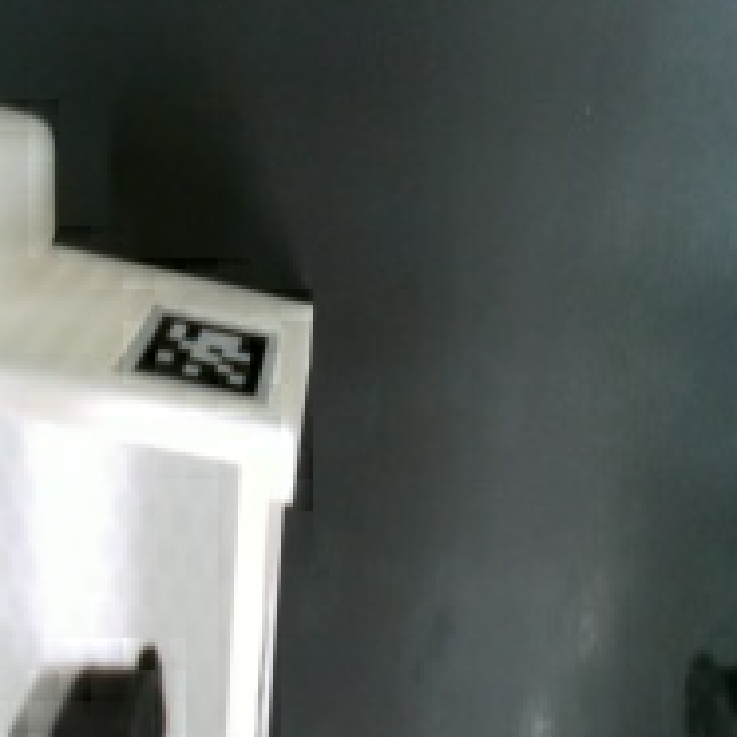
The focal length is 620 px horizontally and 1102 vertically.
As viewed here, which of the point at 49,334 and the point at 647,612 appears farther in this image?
the point at 647,612

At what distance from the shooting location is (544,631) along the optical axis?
155mm

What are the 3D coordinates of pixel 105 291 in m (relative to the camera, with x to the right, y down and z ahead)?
(-0.051, -0.008, 0.123)

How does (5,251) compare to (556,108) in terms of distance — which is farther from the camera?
(556,108)

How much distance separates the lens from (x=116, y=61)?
12.9 cm

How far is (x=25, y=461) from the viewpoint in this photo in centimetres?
14.2

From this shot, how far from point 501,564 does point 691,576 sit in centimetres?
4.8

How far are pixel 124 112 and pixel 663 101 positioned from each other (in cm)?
11.3

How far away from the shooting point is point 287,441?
9.7 centimetres

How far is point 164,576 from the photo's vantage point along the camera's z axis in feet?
0.484

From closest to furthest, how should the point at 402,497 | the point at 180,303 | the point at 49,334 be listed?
1. the point at 49,334
2. the point at 180,303
3. the point at 402,497

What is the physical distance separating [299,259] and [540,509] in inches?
2.61

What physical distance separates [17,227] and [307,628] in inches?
3.15

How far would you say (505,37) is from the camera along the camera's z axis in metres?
0.130

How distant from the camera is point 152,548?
14.6cm

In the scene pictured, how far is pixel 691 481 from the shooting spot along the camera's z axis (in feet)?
0.488

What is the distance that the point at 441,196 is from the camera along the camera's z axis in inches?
5.33

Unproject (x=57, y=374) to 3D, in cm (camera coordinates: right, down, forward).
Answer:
(-4.7, 0.1, 9.7)

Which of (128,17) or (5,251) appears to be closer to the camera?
(5,251)

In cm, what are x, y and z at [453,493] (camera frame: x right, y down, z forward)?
(2.0, 1.7, 14.8)

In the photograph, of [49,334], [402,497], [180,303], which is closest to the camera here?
[49,334]

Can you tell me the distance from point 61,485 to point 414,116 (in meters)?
0.091
